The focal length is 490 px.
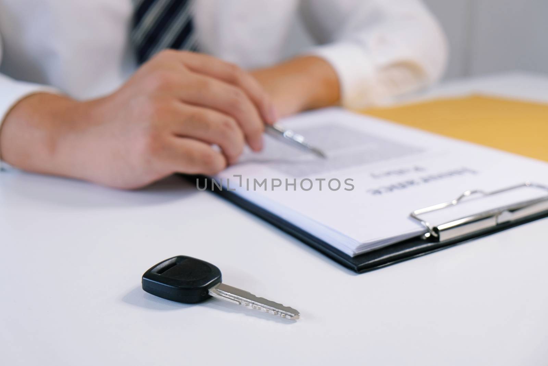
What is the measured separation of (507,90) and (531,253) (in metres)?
0.71

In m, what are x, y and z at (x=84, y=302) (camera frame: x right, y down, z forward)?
(-0.13, 0.08, 0.33)

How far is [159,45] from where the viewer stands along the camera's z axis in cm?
87

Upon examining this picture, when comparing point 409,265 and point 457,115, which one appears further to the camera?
point 457,115

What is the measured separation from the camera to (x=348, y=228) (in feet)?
1.24

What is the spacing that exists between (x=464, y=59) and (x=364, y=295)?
6.75ft

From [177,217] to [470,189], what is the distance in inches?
10.8

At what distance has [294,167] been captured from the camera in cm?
54

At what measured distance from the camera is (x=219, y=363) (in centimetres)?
27

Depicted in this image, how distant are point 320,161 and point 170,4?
1.60ft

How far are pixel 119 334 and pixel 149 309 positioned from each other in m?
0.03

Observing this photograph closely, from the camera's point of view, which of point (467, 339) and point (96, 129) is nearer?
point (467, 339)

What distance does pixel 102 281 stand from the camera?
36 cm

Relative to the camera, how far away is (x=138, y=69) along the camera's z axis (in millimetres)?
577

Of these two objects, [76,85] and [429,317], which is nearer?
[429,317]

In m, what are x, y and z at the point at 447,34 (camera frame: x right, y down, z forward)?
(0.73, -0.62, 2.07)

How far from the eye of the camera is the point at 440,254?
0.38m

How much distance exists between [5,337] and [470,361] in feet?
0.88

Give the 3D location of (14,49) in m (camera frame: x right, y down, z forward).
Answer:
(-0.47, -0.24, 0.88)

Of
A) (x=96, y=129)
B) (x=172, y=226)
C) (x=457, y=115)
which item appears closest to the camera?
(x=172, y=226)

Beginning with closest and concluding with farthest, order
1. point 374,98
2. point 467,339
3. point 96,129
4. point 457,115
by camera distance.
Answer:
point 467,339 → point 96,129 → point 457,115 → point 374,98

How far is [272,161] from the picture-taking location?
572 millimetres

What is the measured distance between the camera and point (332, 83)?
85 cm
